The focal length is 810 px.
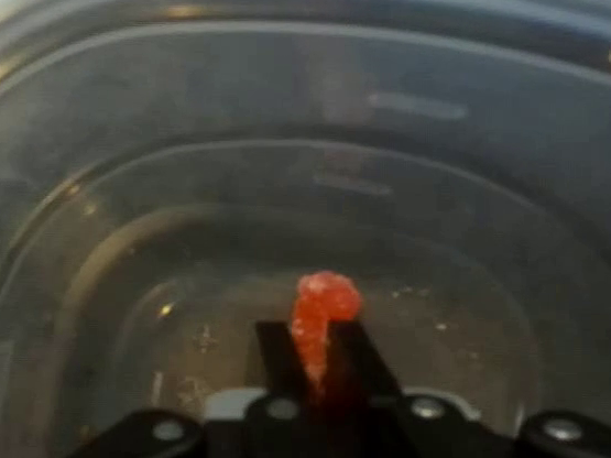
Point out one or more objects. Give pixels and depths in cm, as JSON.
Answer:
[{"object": "small red candy", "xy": [327, 295], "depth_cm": 17.1}]

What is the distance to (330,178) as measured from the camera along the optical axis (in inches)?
6.07

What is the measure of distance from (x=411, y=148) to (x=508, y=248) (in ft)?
0.14

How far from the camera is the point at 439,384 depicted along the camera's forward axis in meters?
0.18

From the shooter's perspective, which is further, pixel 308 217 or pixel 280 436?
pixel 308 217

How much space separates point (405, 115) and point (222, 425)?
56 millimetres

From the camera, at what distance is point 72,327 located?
168 millimetres

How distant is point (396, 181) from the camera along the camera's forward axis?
0.15 meters

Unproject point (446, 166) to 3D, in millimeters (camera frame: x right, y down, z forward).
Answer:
(23, -10, 146)

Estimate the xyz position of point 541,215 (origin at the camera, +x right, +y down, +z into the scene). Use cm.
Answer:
(4.1, -0.2, 15.5)

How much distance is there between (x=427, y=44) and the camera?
107mm

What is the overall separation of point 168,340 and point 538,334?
0.08m

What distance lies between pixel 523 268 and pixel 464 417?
0.05 meters

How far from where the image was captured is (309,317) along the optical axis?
0.557 feet

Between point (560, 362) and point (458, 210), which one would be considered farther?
point (560, 362)

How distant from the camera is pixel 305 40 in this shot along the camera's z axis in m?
0.10

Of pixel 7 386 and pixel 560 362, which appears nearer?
pixel 7 386

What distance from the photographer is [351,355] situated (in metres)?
0.15
